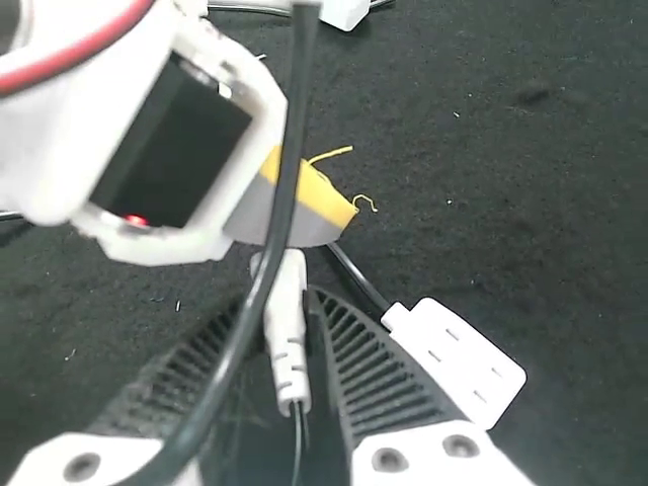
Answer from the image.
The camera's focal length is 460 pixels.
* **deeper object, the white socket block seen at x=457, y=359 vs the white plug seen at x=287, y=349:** the white socket block
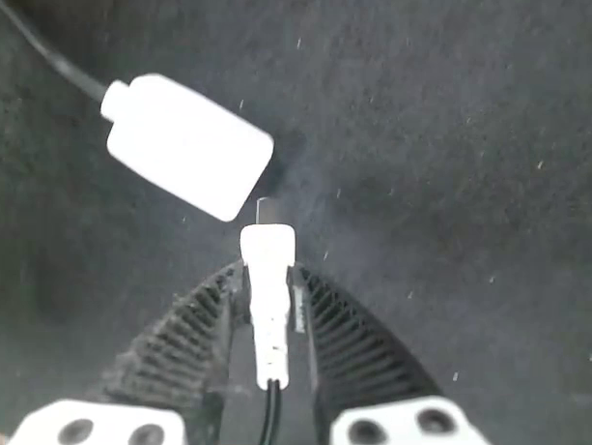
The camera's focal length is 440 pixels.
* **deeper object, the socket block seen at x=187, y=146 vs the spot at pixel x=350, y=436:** the socket block seen at x=187, y=146
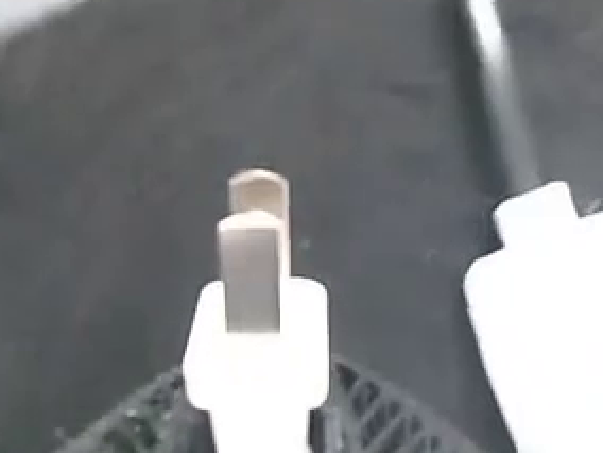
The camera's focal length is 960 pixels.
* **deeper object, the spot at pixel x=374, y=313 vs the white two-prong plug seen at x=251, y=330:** the spot at pixel x=374, y=313
